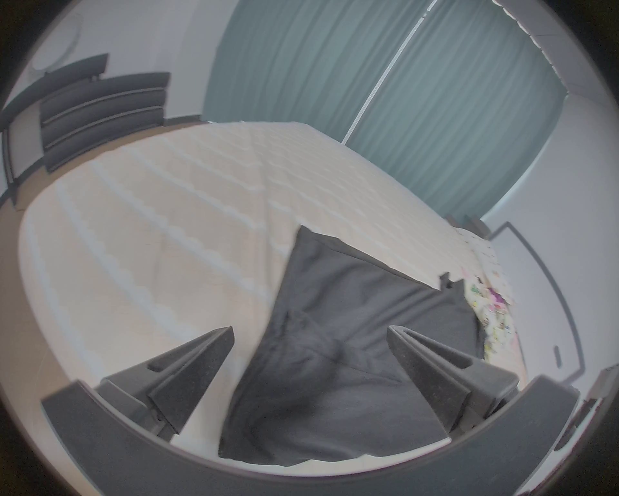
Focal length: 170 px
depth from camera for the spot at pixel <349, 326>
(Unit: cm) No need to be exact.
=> Around 18 cm
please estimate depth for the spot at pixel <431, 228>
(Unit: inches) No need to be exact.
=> Around 28 in
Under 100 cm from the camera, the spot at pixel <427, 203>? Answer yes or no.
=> No
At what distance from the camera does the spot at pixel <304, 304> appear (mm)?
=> Around 181 mm
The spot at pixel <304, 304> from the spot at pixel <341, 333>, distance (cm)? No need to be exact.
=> Around 5 cm
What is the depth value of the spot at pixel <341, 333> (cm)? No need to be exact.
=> Around 18 cm
